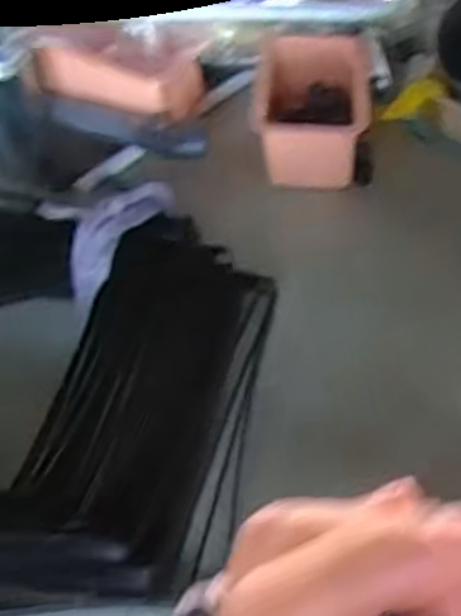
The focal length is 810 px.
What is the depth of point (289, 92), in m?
0.93
